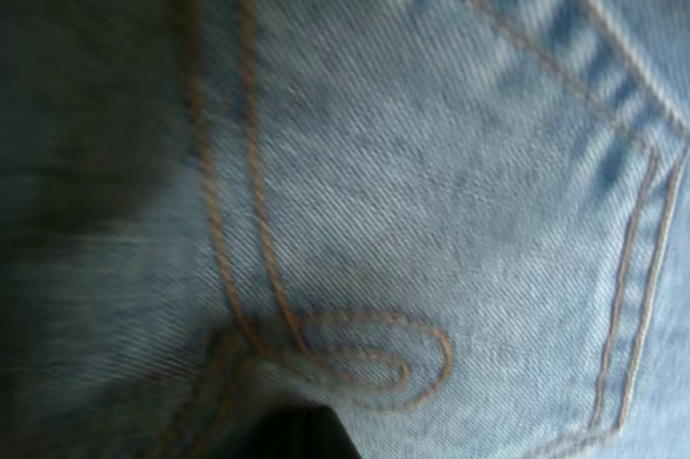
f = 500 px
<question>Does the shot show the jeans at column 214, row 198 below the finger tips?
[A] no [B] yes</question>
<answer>[A]</answer>
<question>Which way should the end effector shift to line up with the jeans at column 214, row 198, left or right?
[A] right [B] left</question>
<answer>[B]</answer>
